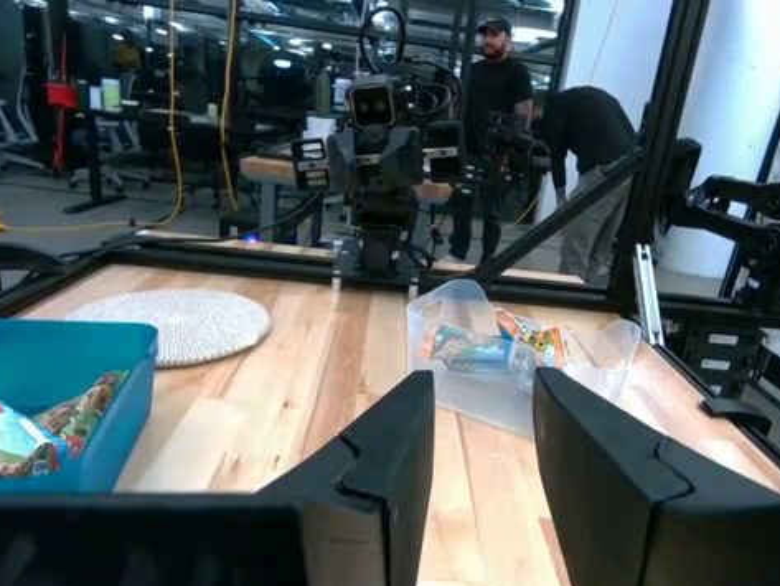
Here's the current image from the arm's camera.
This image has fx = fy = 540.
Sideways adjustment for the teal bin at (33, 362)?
That's 0.313 m to the left.

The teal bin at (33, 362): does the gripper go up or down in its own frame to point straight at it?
Shift down.

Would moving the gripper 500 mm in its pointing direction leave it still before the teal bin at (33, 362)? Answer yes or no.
no

